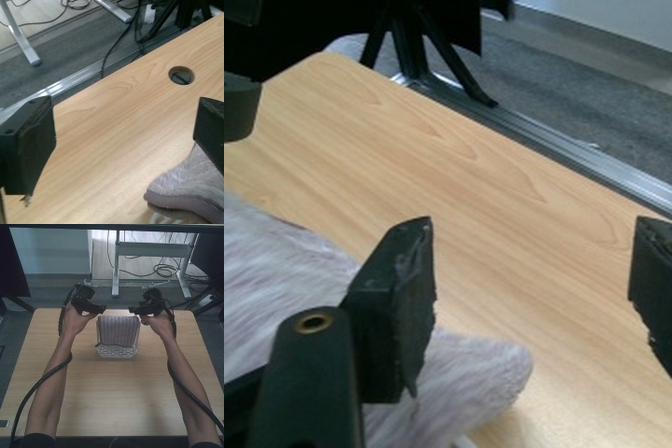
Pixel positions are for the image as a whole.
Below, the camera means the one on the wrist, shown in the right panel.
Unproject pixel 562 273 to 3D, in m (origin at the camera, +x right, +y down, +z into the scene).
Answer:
(0.091, 0.039, 0.312)

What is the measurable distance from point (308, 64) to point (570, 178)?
36.5 centimetres

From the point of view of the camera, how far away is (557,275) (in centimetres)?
31.2

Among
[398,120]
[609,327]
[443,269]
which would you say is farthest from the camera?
[398,120]

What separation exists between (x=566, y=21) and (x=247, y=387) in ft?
5.63

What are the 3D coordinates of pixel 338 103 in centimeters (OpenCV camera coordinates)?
(-12.1, -13.6, 47.5)

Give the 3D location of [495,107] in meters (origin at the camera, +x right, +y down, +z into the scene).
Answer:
(0.165, -0.397, 1.371)

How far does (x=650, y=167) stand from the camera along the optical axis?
3.762ft

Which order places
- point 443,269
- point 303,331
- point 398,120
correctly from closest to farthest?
point 303,331 → point 443,269 → point 398,120

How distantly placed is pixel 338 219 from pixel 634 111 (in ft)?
3.99

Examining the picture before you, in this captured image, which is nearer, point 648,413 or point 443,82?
point 648,413

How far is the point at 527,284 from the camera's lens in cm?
31.2

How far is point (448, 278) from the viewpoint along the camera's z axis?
0.32m

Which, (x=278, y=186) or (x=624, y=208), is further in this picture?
(x=278, y=186)

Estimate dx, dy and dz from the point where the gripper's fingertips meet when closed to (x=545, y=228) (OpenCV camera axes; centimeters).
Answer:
(6.1, -0.2, 22.8)

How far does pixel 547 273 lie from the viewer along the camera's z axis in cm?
31.4

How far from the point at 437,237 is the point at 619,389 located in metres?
0.18

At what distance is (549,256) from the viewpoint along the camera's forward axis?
12.70 inches

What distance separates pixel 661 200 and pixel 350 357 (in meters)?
1.18

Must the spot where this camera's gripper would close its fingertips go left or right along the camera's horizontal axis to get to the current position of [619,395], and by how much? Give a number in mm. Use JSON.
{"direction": "right", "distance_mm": 90}

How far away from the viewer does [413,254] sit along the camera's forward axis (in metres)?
0.09

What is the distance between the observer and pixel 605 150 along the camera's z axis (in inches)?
47.53

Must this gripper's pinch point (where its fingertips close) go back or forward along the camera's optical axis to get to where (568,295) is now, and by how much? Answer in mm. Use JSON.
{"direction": "forward", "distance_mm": 191}

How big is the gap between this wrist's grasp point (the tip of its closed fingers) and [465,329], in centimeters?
20.1

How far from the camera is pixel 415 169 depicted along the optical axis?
15.74 inches

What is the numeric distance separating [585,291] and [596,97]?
4.009 feet

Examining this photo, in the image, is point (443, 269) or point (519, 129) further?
point (519, 129)
